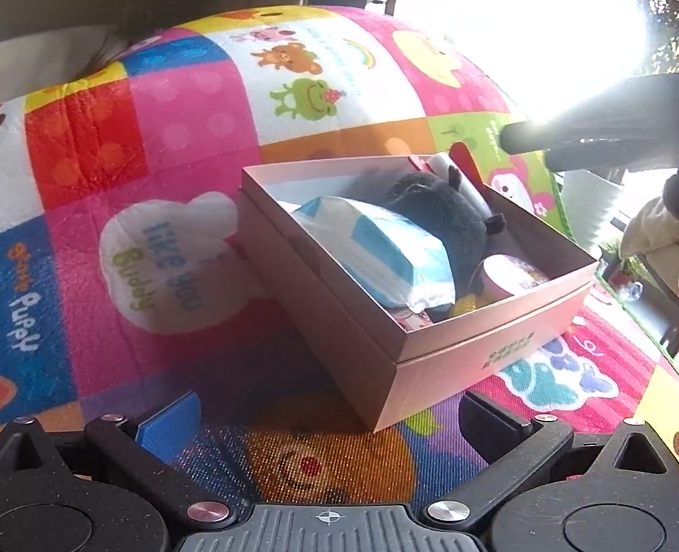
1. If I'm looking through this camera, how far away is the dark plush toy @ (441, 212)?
It's about 0.280 m away.
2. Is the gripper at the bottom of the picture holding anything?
No, its jaws are open and not holding anything.
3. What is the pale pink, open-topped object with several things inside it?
a cardboard box
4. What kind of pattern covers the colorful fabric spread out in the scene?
bright patchwork squares with cartoon animals
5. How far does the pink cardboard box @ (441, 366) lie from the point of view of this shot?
It's roughly 0.191 m from the lens.
